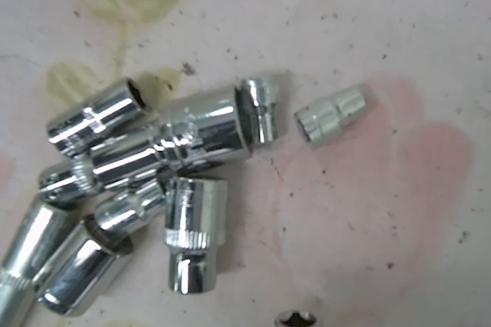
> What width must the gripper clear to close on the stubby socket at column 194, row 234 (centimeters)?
1.6 centimetres.
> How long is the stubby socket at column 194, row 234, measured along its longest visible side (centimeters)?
3.0 centimetres.
